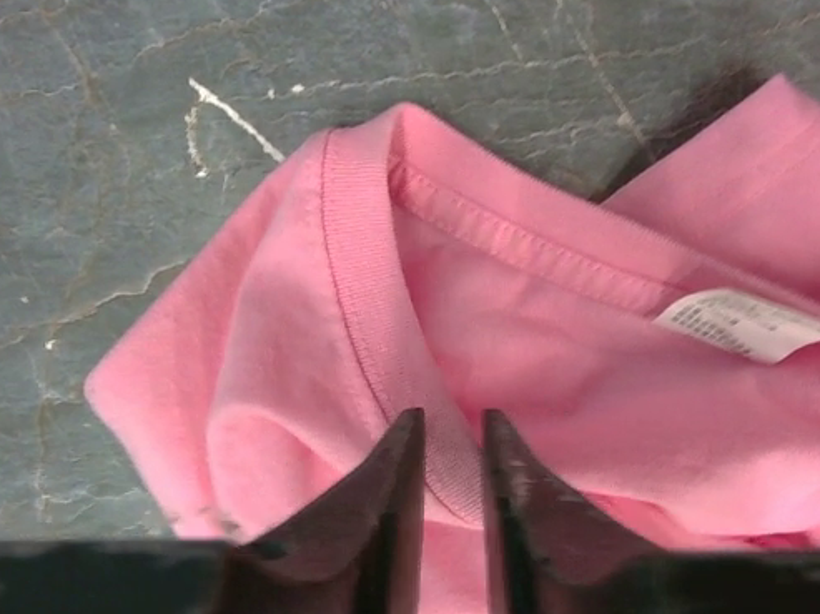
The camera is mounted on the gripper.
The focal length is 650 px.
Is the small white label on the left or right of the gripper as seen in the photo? Right.
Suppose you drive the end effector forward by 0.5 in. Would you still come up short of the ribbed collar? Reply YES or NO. YES.
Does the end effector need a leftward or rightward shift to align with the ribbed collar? Left.
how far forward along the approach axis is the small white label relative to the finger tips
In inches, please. Approximately 0.8 in.
